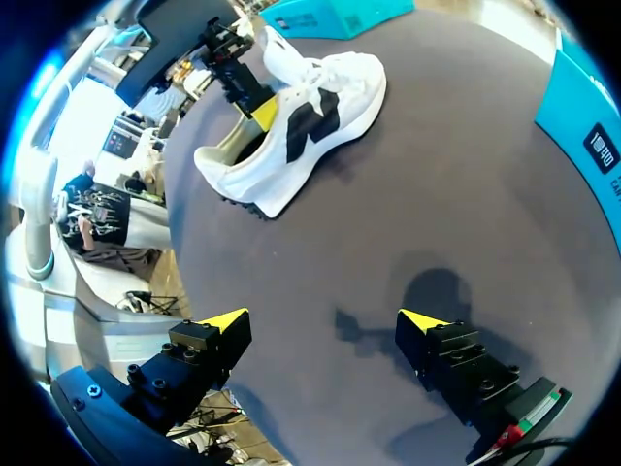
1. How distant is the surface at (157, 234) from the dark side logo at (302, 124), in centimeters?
156.3
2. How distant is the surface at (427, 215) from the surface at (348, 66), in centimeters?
19.5
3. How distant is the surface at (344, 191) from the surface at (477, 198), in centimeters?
15.2
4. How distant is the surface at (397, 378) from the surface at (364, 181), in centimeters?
22.3
